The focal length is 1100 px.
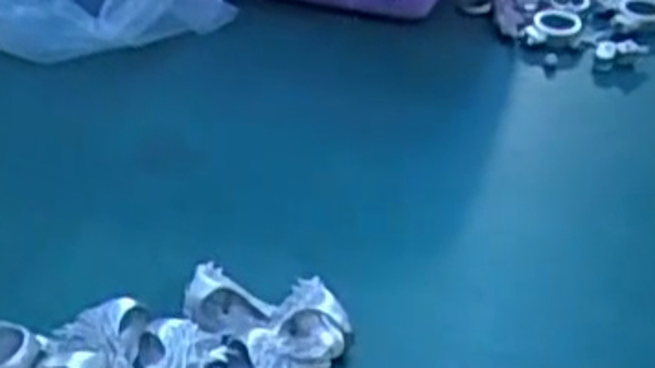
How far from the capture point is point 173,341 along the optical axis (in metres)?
0.391

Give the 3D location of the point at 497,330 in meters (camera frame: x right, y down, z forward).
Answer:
(0.065, 0.056, 0.429)

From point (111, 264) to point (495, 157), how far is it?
0.593 feet

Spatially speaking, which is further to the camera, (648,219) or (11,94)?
(11,94)

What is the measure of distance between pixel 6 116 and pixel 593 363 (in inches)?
11.62

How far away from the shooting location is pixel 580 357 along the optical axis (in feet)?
1.364

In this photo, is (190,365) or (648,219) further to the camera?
(648,219)

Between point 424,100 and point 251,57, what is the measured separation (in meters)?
0.098

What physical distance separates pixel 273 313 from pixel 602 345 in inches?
4.84

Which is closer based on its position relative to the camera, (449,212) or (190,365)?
(190,365)

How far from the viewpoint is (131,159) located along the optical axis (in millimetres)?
522

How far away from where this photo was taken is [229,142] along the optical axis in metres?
0.536

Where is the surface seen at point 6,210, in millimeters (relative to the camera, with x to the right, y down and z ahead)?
(-144, 12, 490)

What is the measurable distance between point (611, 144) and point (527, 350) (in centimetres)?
13.4

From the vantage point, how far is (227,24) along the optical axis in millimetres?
597

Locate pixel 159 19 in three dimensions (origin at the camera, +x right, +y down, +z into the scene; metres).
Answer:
(-0.088, -0.086, 0.569)

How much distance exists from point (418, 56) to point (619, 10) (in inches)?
4.24

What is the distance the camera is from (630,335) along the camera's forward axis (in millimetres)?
424

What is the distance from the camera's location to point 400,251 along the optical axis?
466 millimetres

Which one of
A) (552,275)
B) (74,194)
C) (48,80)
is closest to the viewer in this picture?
(552,275)

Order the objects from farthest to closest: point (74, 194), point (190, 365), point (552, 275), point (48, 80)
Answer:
point (48, 80), point (74, 194), point (552, 275), point (190, 365)

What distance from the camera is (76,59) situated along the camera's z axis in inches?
22.04

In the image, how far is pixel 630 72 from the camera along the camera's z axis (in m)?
0.557
